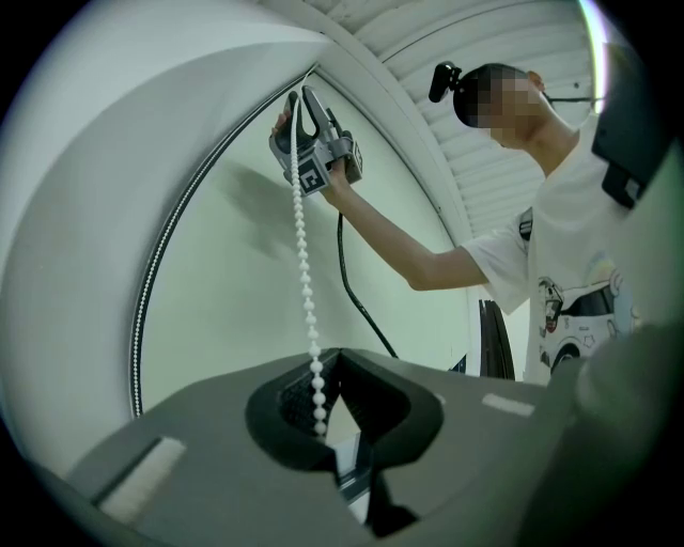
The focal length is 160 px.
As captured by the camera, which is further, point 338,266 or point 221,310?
point 338,266

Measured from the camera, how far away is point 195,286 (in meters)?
0.186

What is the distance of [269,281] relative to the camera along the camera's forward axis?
0.269 meters

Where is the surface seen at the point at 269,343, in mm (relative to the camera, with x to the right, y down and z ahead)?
(-117, 120, 246)

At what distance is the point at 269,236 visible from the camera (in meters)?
0.282

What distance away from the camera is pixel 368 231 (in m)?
0.300

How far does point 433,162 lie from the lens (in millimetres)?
1119

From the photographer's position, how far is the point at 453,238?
193.9 centimetres

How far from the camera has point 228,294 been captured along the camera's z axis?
0.218 metres

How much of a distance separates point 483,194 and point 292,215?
2306 mm

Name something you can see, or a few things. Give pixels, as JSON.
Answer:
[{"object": "beads", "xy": [301, 247]}]

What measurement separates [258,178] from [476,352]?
3018 mm

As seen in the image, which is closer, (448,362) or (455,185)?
(448,362)

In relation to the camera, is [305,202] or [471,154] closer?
[305,202]

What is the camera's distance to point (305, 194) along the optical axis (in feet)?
0.846

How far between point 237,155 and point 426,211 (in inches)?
54.35

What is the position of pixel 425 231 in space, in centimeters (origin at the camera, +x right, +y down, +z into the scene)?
(60.6, -29.0, 104.4)

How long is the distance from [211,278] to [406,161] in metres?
1.422
